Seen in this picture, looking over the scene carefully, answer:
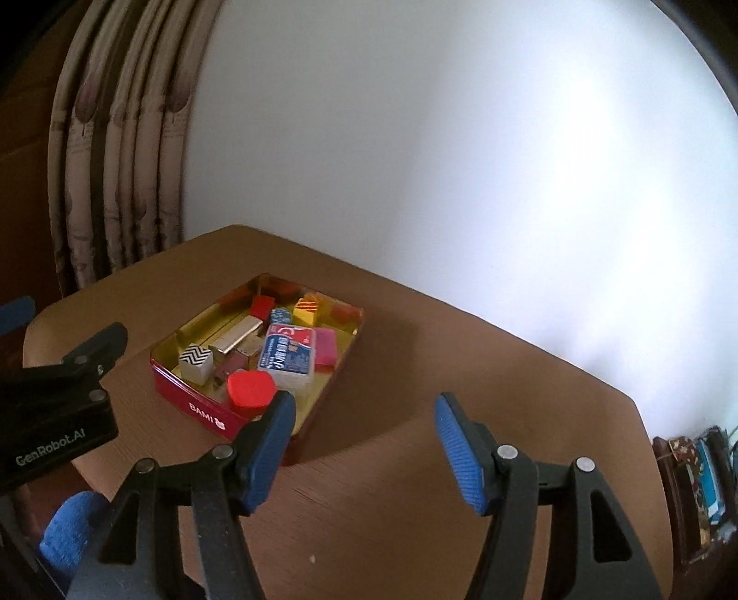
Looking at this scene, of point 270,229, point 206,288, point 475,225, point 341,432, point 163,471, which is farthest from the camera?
point 270,229

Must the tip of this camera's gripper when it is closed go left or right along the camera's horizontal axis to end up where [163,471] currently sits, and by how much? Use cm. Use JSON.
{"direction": "left", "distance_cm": 6.4}

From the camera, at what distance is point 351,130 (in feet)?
1.625

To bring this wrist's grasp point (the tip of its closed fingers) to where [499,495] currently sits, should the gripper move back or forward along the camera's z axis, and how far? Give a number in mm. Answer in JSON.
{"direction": "back", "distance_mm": 71}

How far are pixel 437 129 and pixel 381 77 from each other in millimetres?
162

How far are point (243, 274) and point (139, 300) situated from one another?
0.689 ft

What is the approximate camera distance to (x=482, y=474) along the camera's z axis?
2.64 inches

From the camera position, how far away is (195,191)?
2.249ft

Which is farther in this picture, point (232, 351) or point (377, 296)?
point (377, 296)

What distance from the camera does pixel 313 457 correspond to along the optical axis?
0.278m

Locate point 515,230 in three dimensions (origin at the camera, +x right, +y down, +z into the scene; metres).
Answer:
(0.300, -0.172, 0.496)

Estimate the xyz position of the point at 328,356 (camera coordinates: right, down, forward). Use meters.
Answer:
(-0.050, 0.054, 0.371)

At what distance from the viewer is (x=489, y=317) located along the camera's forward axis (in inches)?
23.32

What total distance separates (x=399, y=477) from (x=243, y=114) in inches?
31.17

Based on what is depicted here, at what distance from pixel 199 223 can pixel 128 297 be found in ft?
1.580

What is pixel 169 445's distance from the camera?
0.219 m

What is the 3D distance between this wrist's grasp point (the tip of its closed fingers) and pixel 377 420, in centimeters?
24.0

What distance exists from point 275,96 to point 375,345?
0.588 meters

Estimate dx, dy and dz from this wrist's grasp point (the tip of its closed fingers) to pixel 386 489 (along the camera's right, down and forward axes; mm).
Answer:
(21, 156, 142)

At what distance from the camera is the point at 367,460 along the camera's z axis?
0.295 meters

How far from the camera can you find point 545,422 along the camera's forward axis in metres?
0.439

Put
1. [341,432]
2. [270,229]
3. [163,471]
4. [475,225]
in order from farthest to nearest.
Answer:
[270,229] > [475,225] > [341,432] > [163,471]

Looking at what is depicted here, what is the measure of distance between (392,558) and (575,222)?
0.624 meters

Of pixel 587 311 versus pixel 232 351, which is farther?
pixel 587 311

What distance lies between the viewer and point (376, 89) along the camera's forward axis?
1.441ft

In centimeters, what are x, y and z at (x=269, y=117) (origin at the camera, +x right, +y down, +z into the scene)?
(-22.3, -45.2, 50.5)

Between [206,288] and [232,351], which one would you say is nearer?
[232,351]
